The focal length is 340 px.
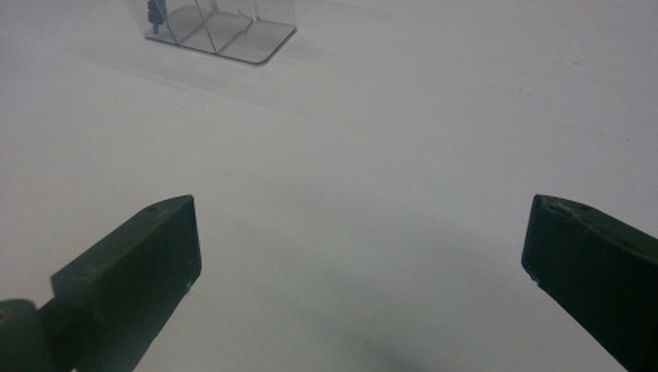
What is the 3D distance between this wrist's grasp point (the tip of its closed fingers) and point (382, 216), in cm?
6.1

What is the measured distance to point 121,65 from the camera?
26.9 centimetres

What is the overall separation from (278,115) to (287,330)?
13.3 cm

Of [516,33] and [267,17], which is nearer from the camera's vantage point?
[516,33]

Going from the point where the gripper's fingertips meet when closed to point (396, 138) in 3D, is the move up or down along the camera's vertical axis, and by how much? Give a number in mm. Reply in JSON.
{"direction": "up", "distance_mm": 34}

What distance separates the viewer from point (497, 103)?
0.210 m

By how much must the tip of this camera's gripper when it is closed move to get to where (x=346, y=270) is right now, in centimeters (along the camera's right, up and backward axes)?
(0.0, -3.3, -4.3)

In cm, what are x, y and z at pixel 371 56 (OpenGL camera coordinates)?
(3.2, 9.5, -24.9)

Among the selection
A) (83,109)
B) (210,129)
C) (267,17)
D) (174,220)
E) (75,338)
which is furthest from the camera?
(267,17)

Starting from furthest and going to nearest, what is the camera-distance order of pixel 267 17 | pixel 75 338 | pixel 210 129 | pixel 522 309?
pixel 267 17, pixel 210 129, pixel 522 309, pixel 75 338

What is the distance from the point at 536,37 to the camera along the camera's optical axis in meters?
0.246

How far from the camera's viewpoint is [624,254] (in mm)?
63

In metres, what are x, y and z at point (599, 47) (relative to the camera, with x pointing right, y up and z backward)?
(0.190, 0.097, -0.234)

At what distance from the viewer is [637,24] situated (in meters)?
0.245

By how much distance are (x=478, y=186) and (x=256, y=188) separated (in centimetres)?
11.8

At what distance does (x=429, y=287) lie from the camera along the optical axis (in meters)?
0.148

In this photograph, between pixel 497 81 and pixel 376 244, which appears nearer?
pixel 376 244

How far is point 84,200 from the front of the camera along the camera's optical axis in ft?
0.625

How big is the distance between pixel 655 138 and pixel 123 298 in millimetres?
254

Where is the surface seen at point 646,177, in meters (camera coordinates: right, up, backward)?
(0.162, 0.004, -0.171)

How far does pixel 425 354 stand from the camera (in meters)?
0.132

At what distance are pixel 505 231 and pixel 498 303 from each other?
0.116ft

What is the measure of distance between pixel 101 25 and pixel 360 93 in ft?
0.861

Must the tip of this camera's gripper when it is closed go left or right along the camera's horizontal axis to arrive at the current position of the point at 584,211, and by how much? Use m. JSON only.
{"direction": "right", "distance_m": 0.049}

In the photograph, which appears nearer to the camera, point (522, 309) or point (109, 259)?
point (109, 259)

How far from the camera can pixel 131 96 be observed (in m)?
0.244

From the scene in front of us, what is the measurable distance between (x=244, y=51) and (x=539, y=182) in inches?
8.77
